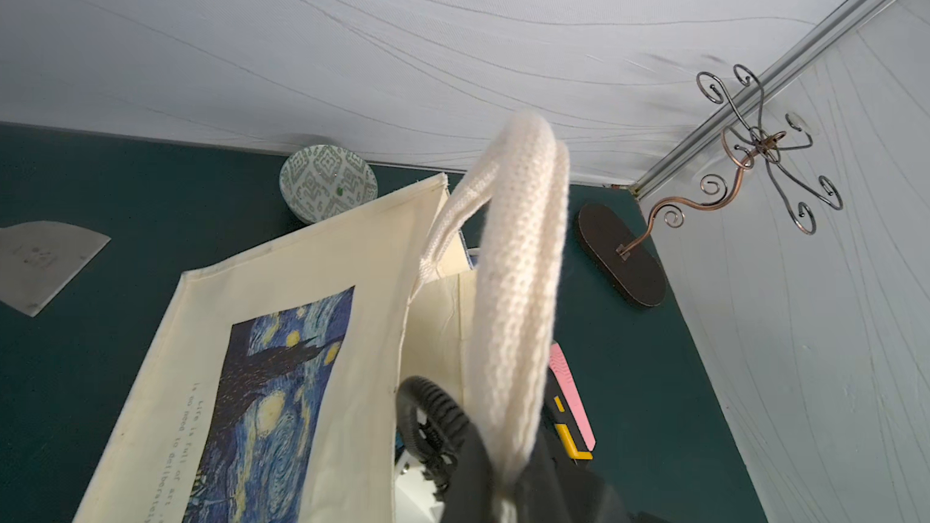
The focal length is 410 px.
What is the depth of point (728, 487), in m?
0.656
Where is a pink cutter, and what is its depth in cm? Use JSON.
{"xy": [572, 399], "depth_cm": 58.1}
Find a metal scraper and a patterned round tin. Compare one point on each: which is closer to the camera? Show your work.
Metal scraper: at (24, 259), depth ≈ 40.1 cm
Patterned round tin: at (327, 181), depth ≈ 55.5 cm
Depths: 40.1 < 55.5
Closer: metal scraper
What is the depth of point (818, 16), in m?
0.621
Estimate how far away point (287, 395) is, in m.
0.212
